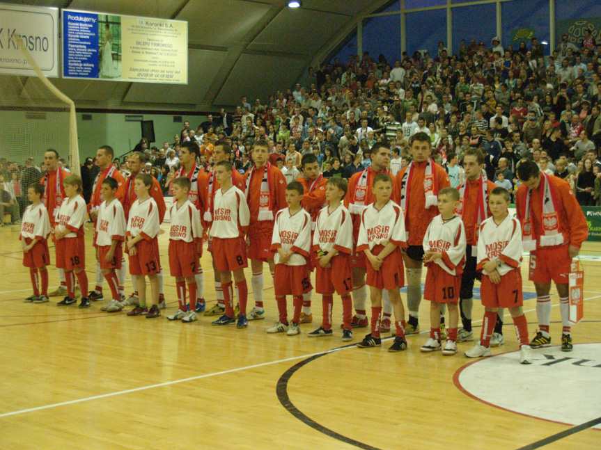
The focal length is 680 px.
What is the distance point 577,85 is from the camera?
55.2ft

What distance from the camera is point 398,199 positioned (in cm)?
712

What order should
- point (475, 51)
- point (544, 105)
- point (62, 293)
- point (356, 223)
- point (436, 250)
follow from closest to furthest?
point (436, 250) → point (356, 223) → point (62, 293) → point (544, 105) → point (475, 51)

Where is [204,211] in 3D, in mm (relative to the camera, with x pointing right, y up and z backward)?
(-1229, 178, -8648)

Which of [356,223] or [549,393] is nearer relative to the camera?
[549,393]

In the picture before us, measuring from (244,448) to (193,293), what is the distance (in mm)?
4171

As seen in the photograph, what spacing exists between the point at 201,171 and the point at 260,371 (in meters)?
3.57

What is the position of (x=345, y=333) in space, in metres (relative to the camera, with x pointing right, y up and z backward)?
(0.46, -1.11, -6.93)

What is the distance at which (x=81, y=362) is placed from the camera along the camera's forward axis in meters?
6.14

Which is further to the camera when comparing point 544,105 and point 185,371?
point 544,105

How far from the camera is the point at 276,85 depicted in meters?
29.0

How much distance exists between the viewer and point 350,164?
17531mm

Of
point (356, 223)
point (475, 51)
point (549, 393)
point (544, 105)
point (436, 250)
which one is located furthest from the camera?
point (475, 51)

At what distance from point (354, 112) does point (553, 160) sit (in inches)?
255

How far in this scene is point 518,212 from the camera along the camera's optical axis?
6680 millimetres

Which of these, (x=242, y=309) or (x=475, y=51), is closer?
(x=242, y=309)

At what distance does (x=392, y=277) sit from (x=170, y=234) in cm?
296

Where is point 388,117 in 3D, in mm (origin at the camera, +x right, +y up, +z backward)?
(2457, 3022, -18938)

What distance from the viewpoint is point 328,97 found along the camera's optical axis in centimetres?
2381

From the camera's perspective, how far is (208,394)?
5.12 meters

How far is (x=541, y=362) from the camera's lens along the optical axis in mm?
5875

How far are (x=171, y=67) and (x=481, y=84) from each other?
8642mm

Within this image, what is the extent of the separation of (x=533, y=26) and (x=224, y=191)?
59.5 feet
